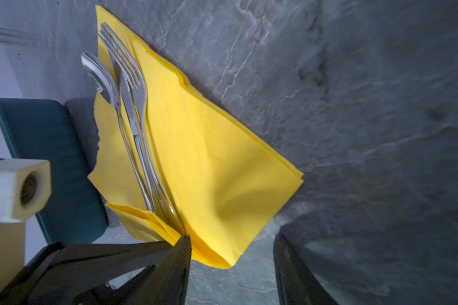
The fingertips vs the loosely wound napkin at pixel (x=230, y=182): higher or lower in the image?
The fingertips are lower in the image.
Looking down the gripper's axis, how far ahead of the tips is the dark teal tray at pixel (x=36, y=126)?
It's 0.157 m.
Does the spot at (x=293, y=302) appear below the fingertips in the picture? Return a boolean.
True.
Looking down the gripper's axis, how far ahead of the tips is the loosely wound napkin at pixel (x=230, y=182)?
It's 0.019 m.
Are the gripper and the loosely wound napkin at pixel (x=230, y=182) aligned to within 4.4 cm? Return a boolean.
True
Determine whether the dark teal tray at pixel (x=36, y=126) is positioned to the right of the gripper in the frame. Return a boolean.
False
